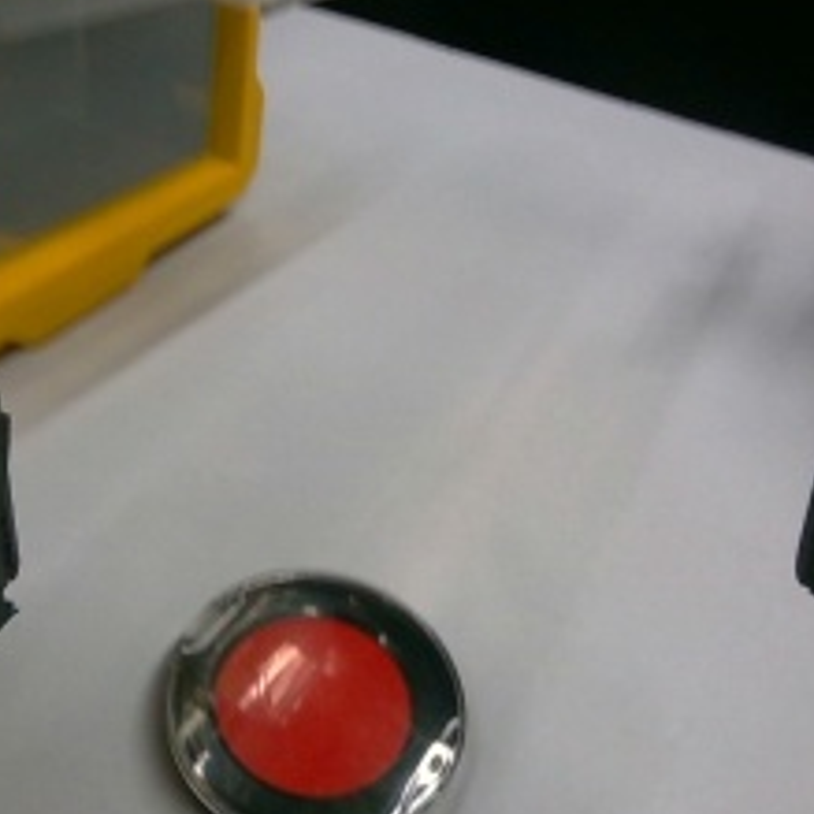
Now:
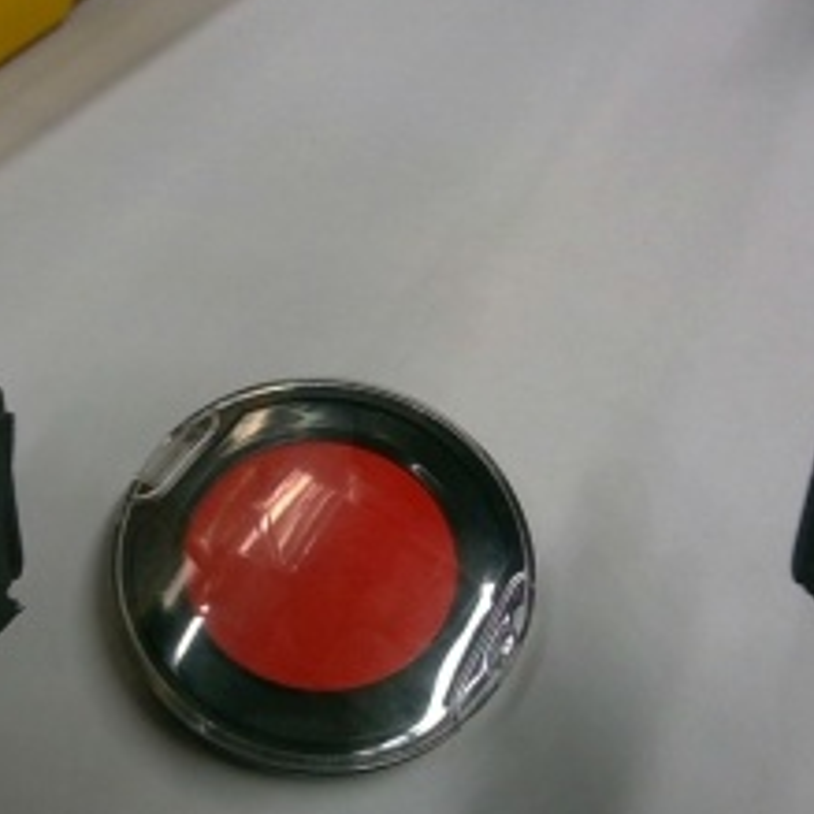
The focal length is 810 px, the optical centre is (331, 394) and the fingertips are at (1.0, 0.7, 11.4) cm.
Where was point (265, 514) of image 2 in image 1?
[276, 666]
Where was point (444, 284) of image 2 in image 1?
[410, 505]
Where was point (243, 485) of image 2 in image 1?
[260, 644]
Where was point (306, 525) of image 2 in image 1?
[305, 675]
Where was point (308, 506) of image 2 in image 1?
[306, 661]
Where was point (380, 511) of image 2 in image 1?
[357, 668]
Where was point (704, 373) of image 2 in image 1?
[602, 583]
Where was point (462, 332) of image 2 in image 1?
[422, 543]
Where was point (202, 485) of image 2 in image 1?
[230, 643]
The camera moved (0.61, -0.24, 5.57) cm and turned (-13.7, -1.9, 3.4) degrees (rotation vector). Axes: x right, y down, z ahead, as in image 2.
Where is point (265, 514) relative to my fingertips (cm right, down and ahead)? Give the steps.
Match in image 1: (276, 666)
Lens distortion: small
With the camera's turn undone = (276, 666) rotated by (13.7, 1.9, -3.4) degrees = (315, 465)
Parallax in x = 315 - 265 = 50 px
Pixels from centre = 315 - 331 = -16 px
Depth = (focal length * move right - pixels from centre * move ahead) / parallax = (810 * 0.61 - (-16) * 5.57) / 50 = (494.1 - (-89.12)) / 50 = 583.22 / 50 = 11.7 cm
Right of the camera = (x - centre x) * depth / focal length = (265 - 331) * 11.7 / 810 = -1.0 cm
Down from the camera = (y - centre y) * depth / focal length = (514 - 394) * 11.7 / 810 = 1.7 cm
From the fingertips = (right, down, depth) - fingertips = (-1.0, 1.7, 11.7) - (1.0, 0.7, 11.4) = (-2.0, 1.0, 0.3) cm
Between the fingers? maybe
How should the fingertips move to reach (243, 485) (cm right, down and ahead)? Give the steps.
Match in image 1: (260, 644)
Lens distortion: small
With the camera's turn undone = (260, 644) rotated by (13.7, 1.9, -3.4) degrees = (298, 445)
Parallax in x = 298 - 243 = 55 px
Pixels from centre = 298 - 331 = -33 px
Depth = (focal length * move right - pixels from centre * move ahead) / parallax = (810 * 0.61 - (-33) * 5.57) / 55 = (494.1 - (-183.81)) / 55 = 677.91 / 55 = 12.3 cm
Right of the camera = (x - centre x) * depth / focal length = (243 - 331) * 12.3 / 810 = -1.3 cm
Down from the camera = (y - centre y) * depth / focal length = (485 - 394) * 12.3 / 810 = 1.4 cm
From the fingertips = (right, down, depth) - fingertips = (-1.3, 1.4, 12.3) - (1.0, 0.7, 11.4) = (-2.3, 0.7, 0.9) cm
Between the fingers? maybe
